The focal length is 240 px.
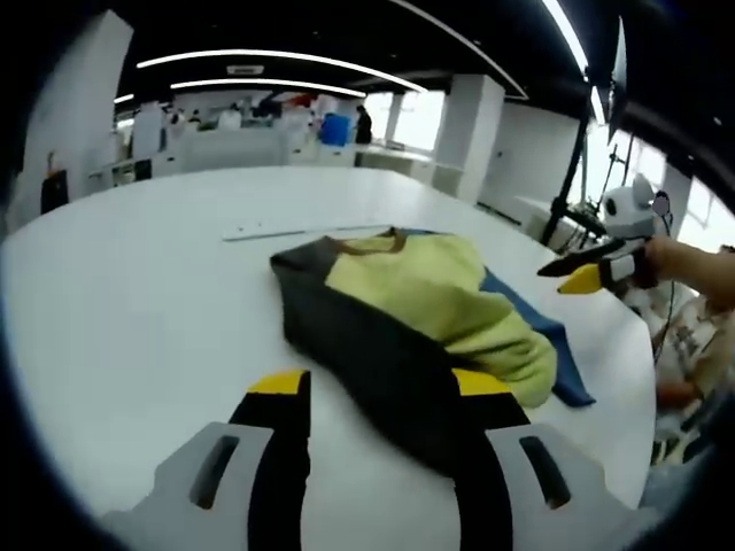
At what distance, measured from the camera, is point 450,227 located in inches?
19.98

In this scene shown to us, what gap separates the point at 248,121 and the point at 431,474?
6319 millimetres

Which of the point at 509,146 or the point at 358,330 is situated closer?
the point at 358,330

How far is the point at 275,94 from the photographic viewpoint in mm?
4505

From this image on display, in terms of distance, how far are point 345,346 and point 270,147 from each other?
0.926m

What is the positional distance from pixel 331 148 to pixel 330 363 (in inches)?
91.77

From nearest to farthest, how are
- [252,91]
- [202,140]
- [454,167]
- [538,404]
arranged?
[538,404] < [202,140] < [454,167] < [252,91]

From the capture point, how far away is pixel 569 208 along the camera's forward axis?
0.624 m

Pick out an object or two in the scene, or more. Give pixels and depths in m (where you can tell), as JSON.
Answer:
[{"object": "thin pale strip", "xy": [302, 231], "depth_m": 0.353}, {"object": "white counter", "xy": [137, 297]}, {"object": "garment", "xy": [425, 321], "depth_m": 0.167}]

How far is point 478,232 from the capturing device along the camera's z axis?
532 millimetres

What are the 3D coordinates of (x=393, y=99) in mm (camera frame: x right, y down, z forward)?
(389, -4298, 5066)

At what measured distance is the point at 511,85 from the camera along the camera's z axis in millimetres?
2999

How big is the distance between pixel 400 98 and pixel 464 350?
21.189 ft

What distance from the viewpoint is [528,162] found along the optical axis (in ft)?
11.910

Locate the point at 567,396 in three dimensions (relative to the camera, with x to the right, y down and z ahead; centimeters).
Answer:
(18.2, 12.1, 15.5)

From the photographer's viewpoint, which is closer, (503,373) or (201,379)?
(201,379)

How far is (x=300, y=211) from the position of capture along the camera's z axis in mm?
421

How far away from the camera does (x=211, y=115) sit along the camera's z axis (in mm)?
3933
